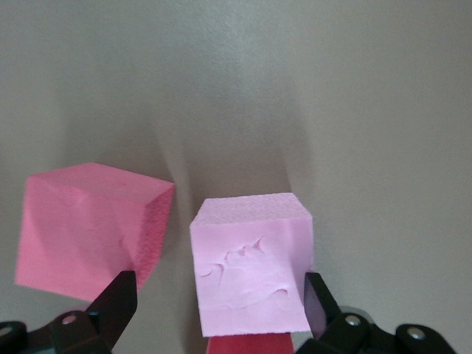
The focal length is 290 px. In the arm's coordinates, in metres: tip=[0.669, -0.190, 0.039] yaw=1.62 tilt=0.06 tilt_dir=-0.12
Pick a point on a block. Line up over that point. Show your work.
Block: at (94, 224)
Where the gripper would land: (220, 288)
Gap right in the image ≈ -0.059 m
Gap up in the image ≈ 0.045 m
Image right, in the arm's axes = (cos(yaw), sin(yaw)) = (cos(1.62), sin(1.62)) = (-0.049, 0.999)
Image up, in the arm's axes = (-sin(yaw), cos(yaw)) = (-0.999, -0.049)
Move = gap right * image right + gap up * image up = -0.059 * (-0.049, 0.999) + 0.045 * (-0.999, -0.049) = (-0.042, -0.061) m
Target = tip + move = (0.669, -0.190) + (-0.042, -0.061) = (0.627, -0.251) m
Distance to move = sqrt((-0.042)^2 + (-0.061)^2) = 0.074 m
Lined up before moving (within 0.02 m)? 0.074 >= 0.02, so no
